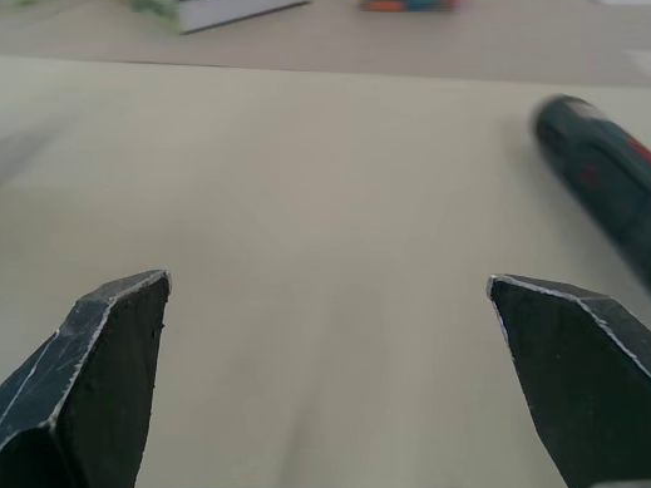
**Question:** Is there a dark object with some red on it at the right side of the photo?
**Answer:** Yes, there is a dark object with some red on it at the right side.

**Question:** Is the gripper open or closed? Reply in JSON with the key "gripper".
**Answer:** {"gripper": "open"}

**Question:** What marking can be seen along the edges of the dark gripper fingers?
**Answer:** The edges have pale, worn lines along them.

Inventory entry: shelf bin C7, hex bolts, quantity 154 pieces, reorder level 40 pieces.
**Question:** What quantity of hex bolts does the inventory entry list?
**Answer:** The entry lists 154 pieces.

**Question:** From the camera, how far is the spot located at (632, 203)? Tell me briefly.
**Answer:** Roughly 22.4 cm from the viewpoint.

